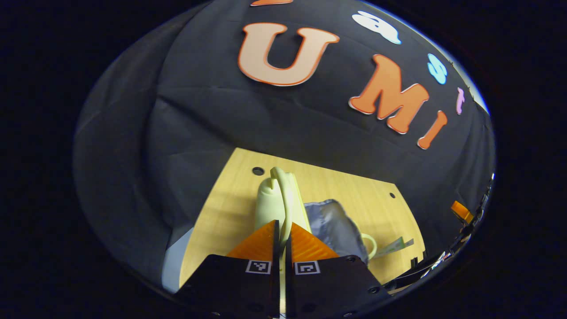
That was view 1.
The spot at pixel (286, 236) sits 10.6 centimetres from the camera.
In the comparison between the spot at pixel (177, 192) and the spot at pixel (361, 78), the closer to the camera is the spot at pixel (361, 78).
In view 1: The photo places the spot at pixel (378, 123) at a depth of 49.0 centimetres.
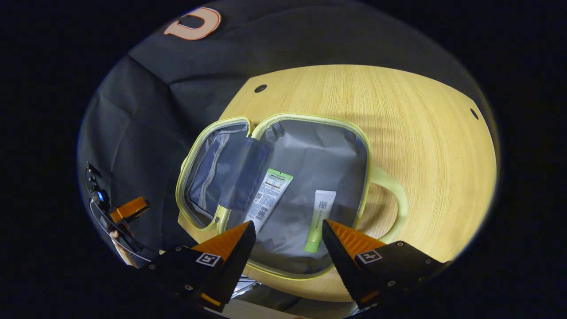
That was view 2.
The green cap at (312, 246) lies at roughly 19.5 centimetres from the camera.
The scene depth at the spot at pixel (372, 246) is 7.8 centimetres.
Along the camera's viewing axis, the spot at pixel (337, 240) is 9.9 centimetres out.
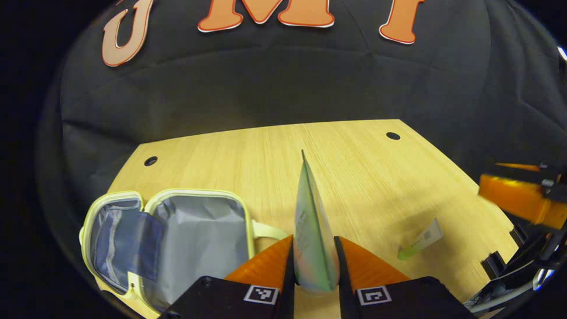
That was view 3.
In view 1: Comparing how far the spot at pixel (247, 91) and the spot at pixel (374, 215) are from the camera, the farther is the spot at pixel (374, 215).
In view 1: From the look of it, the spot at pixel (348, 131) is 54.6 centimetres from the camera.
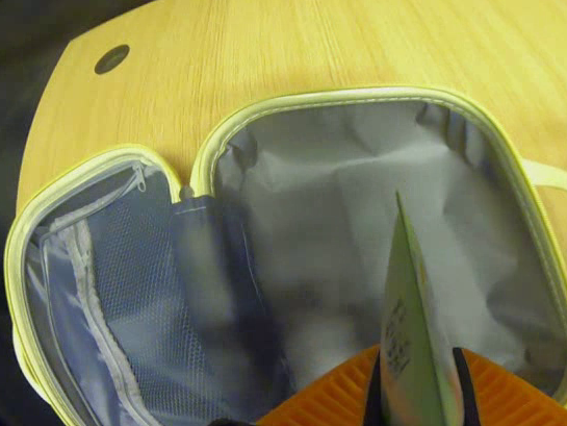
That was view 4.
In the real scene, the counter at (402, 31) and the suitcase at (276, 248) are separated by 31.5 centimetres, point to point.
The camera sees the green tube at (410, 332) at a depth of 9.5 centimetres.
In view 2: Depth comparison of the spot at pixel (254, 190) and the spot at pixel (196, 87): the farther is the spot at pixel (196, 87).
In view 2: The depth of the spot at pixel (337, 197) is 22.3 centimetres.
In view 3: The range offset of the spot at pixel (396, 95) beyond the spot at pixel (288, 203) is 20.1 centimetres.
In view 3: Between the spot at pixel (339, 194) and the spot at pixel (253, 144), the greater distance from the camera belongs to the spot at pixel (253, 144).
